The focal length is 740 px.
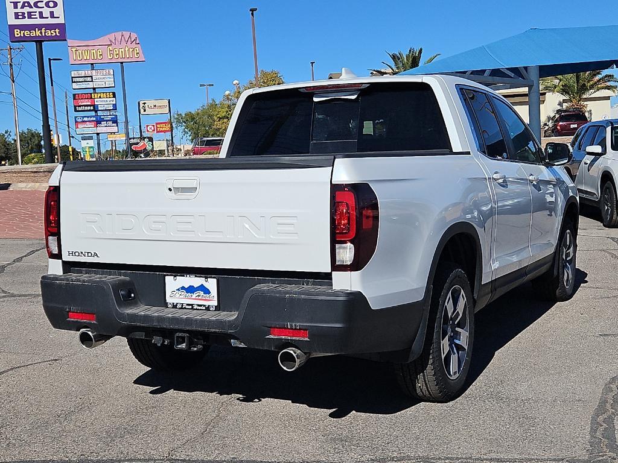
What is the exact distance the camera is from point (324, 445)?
12.5 ft

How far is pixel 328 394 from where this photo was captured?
4.62 metres

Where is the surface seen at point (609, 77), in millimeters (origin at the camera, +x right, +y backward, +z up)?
(23107, -57188, 11843)

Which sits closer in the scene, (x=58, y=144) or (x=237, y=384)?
(x=237, y=384)

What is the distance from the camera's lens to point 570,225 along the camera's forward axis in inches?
273

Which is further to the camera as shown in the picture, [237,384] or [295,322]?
[237,384]

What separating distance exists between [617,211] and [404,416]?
29.5 feet

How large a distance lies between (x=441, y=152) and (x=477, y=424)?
1689 mm

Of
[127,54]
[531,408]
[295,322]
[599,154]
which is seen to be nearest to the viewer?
[295,322]

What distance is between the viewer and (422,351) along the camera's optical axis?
160 inches

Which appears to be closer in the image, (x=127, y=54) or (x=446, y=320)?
(x=446, y=320)

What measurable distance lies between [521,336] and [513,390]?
55.2 inches

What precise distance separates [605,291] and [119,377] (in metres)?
4.87

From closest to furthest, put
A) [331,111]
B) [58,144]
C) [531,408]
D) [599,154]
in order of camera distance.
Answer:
1. [531,408]
2. [331,111]
3. [599,154]
4. [58,144]

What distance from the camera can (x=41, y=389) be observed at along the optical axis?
15.9 ft

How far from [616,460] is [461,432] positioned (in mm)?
767

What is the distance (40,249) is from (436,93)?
28.3 feet

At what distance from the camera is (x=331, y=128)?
5438 mm

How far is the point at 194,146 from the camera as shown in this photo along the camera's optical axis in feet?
171

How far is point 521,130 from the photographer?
618cm

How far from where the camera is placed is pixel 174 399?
460 cm

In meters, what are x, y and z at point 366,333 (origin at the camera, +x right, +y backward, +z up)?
(0.28, -3.63, -0.50)

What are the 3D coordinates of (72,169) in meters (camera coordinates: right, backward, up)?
(-1.34, -4.21, 0.35)
